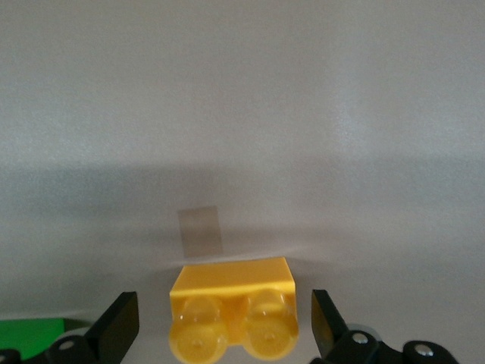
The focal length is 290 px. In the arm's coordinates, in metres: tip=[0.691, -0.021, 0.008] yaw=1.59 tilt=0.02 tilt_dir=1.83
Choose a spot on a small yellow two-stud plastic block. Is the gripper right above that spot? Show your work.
Small yellow two-stud plastic block: at (236, 314)
Going straight down, the gripper lands at: (226, 296)
Error right in the picture ≈ 0.005 m
Error up in the picture ≈ 0.001 m
Picture right, in the arm's axes = (cos(yaw), sin(yaw)) = (cos(1.59), sin(1.59)) = (-0.019, 1.000)
Picture up, in the arm's axes = (-sin(yaw), cos(yaw)) = (-1.000, -0.019)
Move = error right × picture right + error up × picture up = 0.005 × (-0.019, 1.000) + 0.001 × (-1.000, -0.019) = (-0.001, 0.005) m
Goal = tip + move = (0.691, -0.021) + (-0.001, 0.005) = (0.690, -0.016) m
Distance to move = √((-0.001)² + 0.005²) = 0.005 m
Lined up (within 0.02 m)? 0.005 < 0.02, so yes
